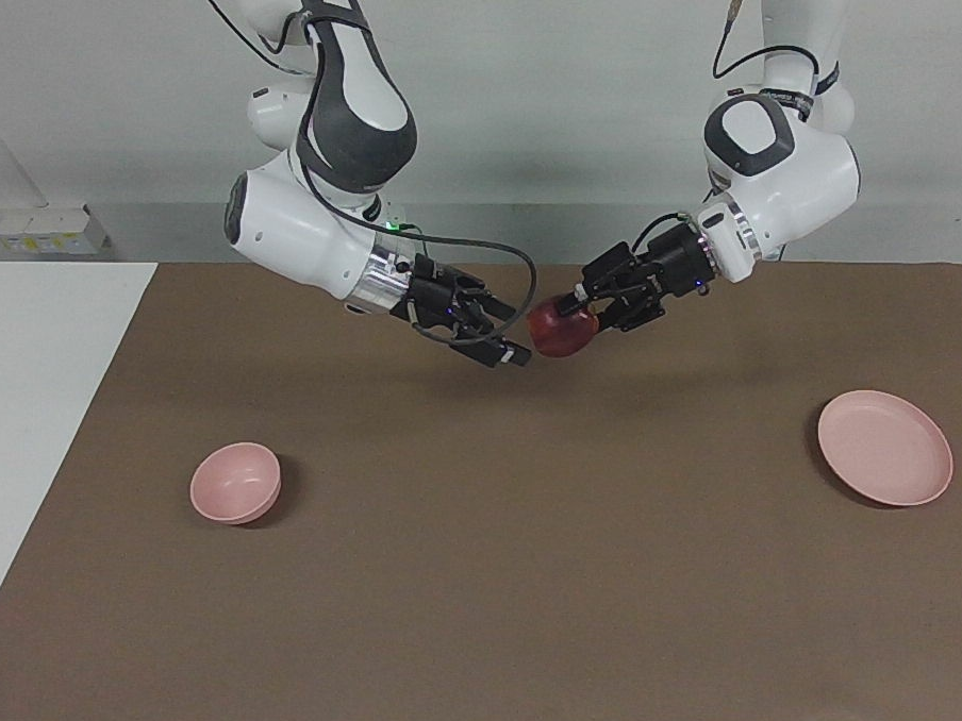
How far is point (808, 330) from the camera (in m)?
1.14
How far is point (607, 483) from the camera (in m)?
0.97
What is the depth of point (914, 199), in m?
1.93
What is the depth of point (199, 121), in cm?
168.6
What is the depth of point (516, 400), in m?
1.06
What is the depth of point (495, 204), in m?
1.93
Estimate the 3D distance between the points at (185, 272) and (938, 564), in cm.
132.6
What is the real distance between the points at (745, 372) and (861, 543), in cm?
32.1
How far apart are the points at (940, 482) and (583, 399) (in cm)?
54.0
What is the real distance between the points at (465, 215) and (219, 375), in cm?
104.8
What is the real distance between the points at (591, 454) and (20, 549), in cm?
80.8
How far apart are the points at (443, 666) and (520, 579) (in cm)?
14.7
